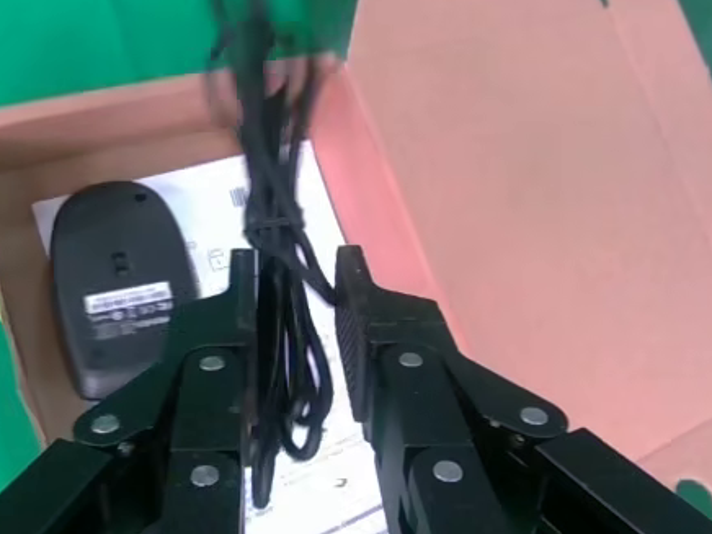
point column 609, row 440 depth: 357 mm
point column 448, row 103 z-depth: 362 mm
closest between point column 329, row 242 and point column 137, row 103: point column 137, row 103
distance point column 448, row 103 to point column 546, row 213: 74 mm
